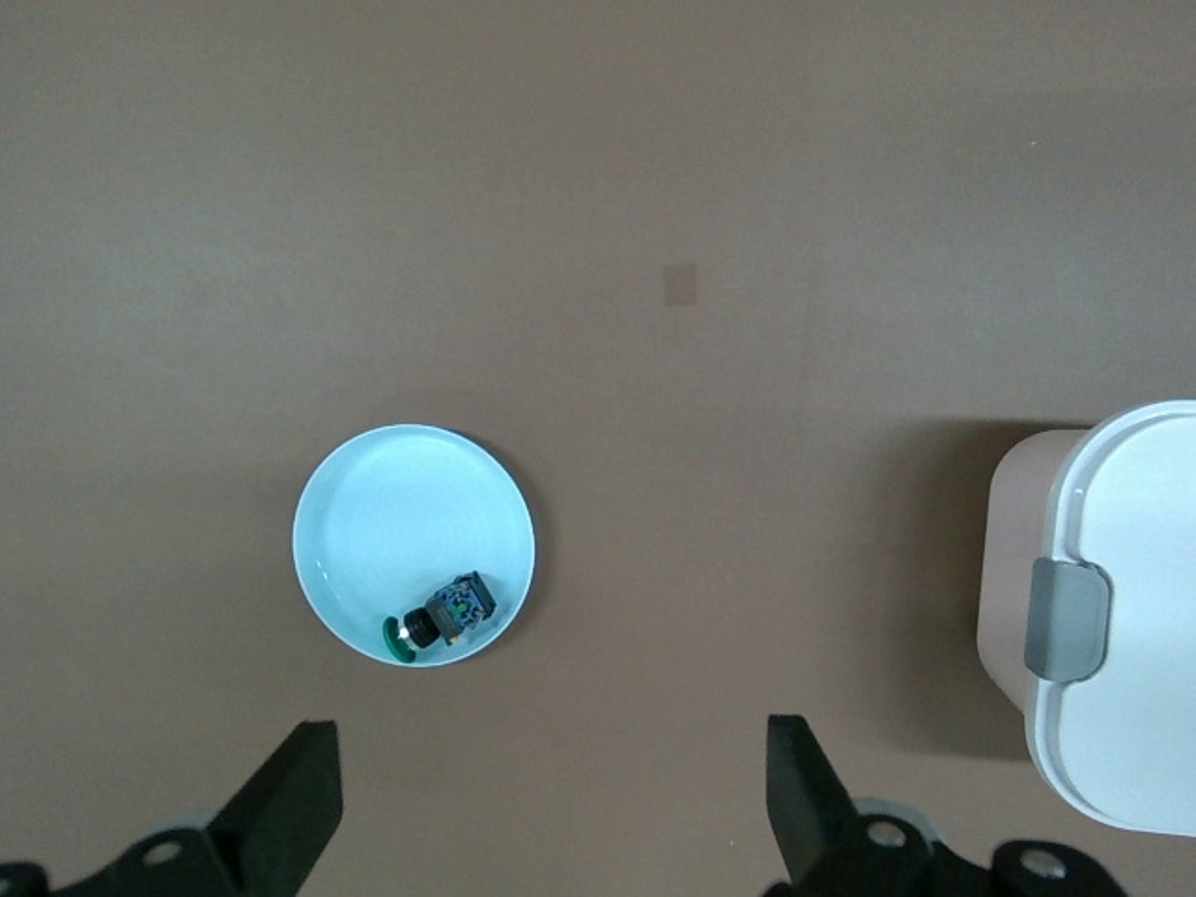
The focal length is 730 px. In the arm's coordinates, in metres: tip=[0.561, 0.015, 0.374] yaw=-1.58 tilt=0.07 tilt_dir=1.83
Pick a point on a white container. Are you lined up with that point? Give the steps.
White container: at (1086, 636)
Spot straight below the gripper: (626, 484)
Error right in the picture ≈ 0.249 m
Error up in the picture ≈ -0.060 m
Picture right, in the arm's axes = (cos(yaw), sin(yaw)) = (cos(-1.58), sin(-1.58)) = (-0.009, -1.000)
Picture up, in the arm's axes = (-sin(yaw), cos(yaw)) = (1.000, -0.009)
Move = error right × picture right + error up × picture up = 0.249 × (-0.009, -1.000) + (-0.060) × (1.000, -0.009) = (-0.062, -0.248) m
New position = tip + move = (0.561, 0.015) + (-0.062, -0.248) = (0.499, -0.233) m
Distance to move = √((-0.062)² + (-0.248)²) = 0.256 m
Lined up (within 0.02 m)? 0.256 ≥ 0.02, so no
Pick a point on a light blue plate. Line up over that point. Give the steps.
Light blue plate: at (408, 509)
Spot straight below the gripper: (626, 484)
Error right in the picture ≈ -0.168 m
Error up in the picture ≈ -0.018 m
Picture right, in the arm's axes = (cos(yaw), sin(yaw)) = (cos(-1.58), sin(-1.58)) = (-0.009, -1.000)
Picture up, in the arm's axes = (-sin(yaw), cos(yaw)) = (1.000, -0.009)
Move = error right × picture right + error up × picture up = -0.168 × (-0.009, -1.000) + (-0.018) × (1.000, -0.009) = (-0.016, 0.168) m
New position = tip + move = (0.561, 0.015) + (-0.016, 0.168) = (0.545, 0.183) m
Distance to move = √((-0.016)² + 0.168²) = 0.169 m
Already lined up (within 0.02 m)? 0.169 ≥ 0.02, so no
